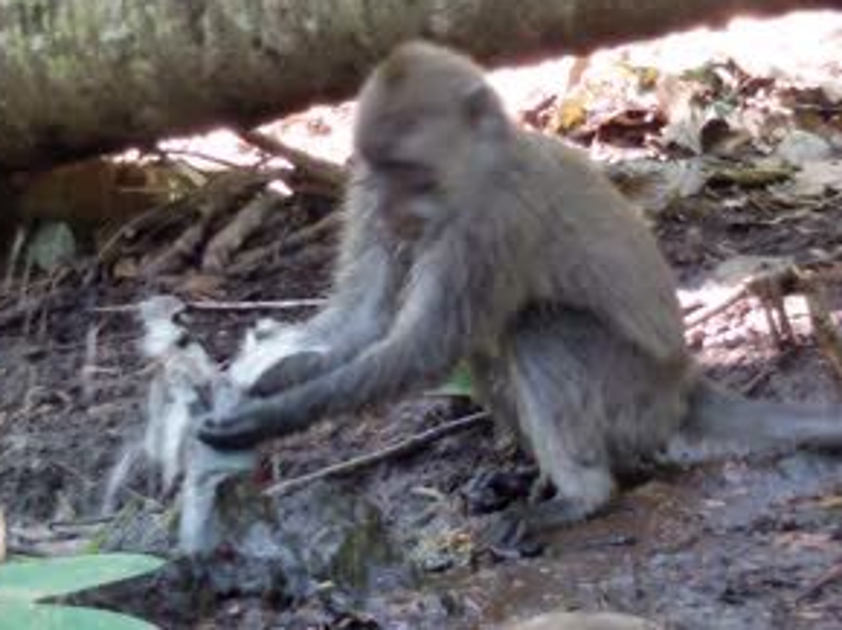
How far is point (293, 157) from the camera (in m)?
7.25
